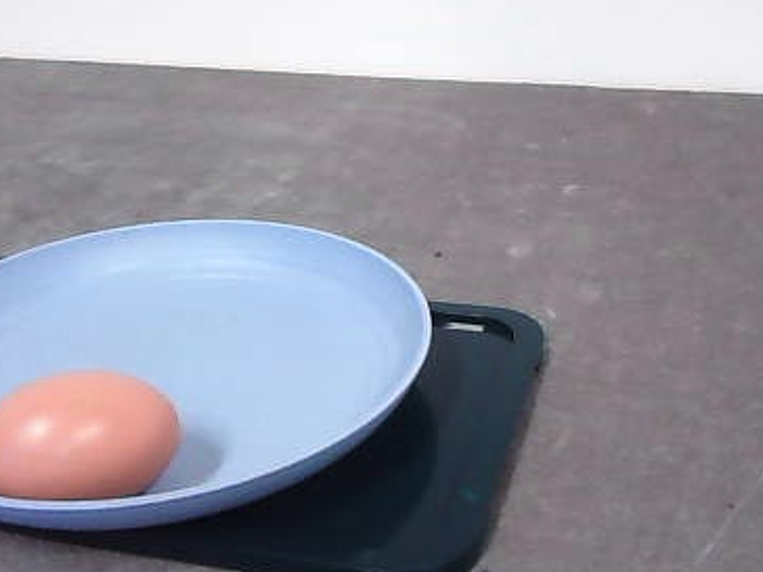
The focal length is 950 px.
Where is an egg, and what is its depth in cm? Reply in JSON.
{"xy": [82, 434], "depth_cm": 27.9}
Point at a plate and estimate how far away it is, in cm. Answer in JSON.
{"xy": [281, 336], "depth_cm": 38.6}
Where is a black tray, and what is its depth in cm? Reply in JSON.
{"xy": [399, 514], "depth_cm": 30.4}
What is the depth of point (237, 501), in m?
0.28
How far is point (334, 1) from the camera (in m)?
0.70
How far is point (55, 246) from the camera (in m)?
0.41
